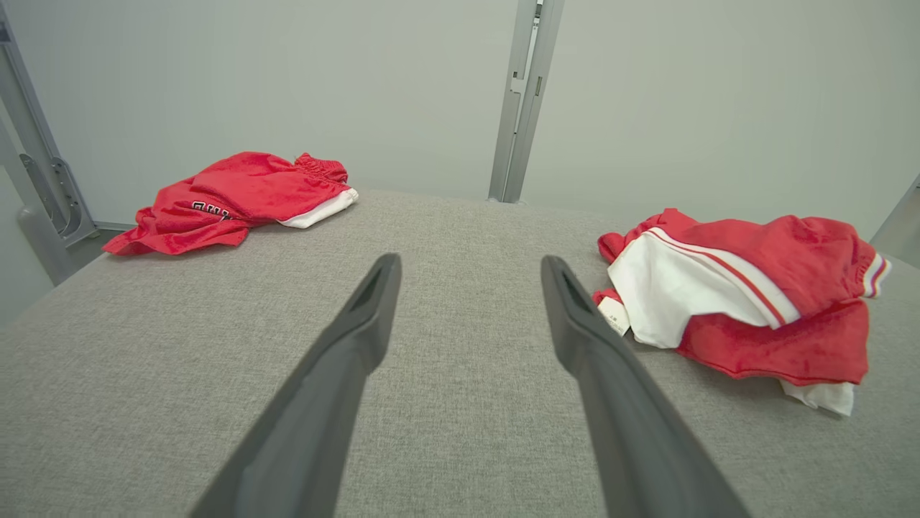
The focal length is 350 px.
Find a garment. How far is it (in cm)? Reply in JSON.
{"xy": [254, 189], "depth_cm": 34.7}
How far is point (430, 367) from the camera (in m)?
0.226
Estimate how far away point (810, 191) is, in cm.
77.9
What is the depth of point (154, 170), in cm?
76.3
